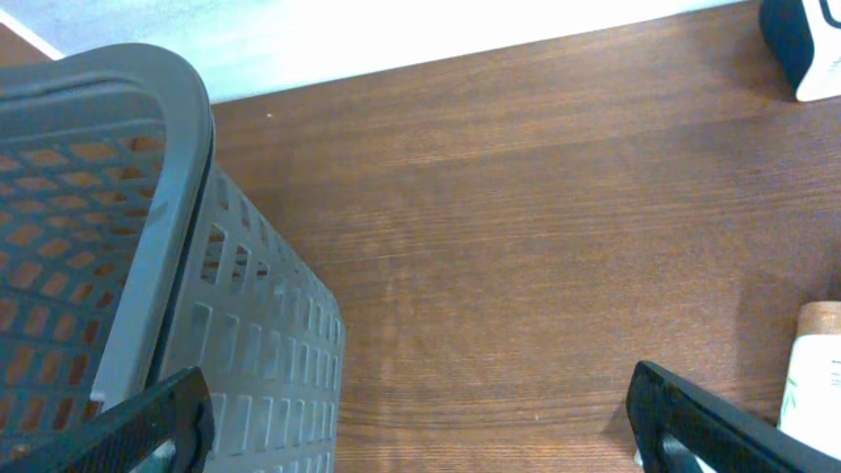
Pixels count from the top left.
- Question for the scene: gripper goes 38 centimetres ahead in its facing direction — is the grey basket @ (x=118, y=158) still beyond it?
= No.
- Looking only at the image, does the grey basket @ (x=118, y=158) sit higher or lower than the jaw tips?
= Higher.
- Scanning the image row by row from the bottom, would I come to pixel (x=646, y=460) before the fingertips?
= Yes.
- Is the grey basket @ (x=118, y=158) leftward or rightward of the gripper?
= left
